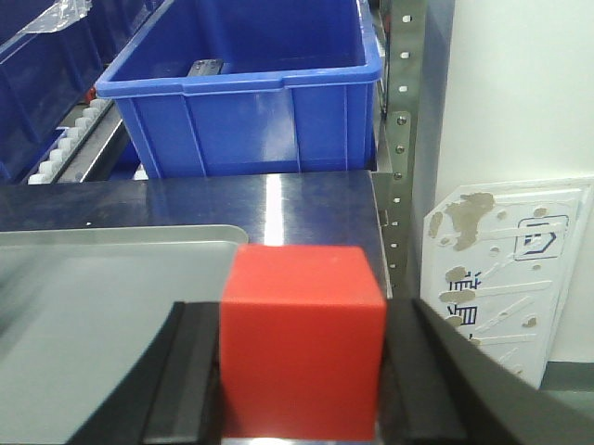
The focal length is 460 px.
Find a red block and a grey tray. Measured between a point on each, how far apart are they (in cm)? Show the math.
Red block: pixel (303, 306), depth ≈ 8.5 cm
Grey tray: pixel (89, 294), depth ≈ 43.4 cm
Gap in the image plane ≈ 20.7 cm
Depth gap = 43.4 - 8.5 = 34.9 cm
Distance = √(gap in the image plane² + depth gap²) = √(20.7² + 34.9²) = 40.6 cm
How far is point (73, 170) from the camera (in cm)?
68.5
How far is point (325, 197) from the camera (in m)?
0.555
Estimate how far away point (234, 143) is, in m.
0.605
